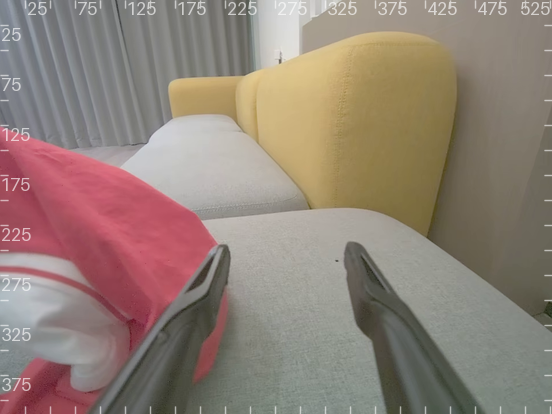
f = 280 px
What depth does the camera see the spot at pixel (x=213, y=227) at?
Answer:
It's roughly 0.45 meters from the lens.
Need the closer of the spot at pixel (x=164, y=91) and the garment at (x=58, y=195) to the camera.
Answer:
The garment at (x=58, y=195) is in front.
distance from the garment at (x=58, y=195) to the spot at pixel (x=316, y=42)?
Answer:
Roughly 1.60 meters in a straight line.
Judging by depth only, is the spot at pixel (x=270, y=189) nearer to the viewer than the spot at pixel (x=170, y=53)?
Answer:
yes
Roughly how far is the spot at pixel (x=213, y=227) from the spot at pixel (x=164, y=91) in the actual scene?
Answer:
Close to 3.38 meters.
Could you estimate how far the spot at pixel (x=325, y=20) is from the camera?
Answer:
I'd estimate 1.35 meters.
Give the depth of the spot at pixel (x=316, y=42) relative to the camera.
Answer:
1.49 meters from the camera.
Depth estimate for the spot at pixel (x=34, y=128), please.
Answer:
That's 3.13 meters.
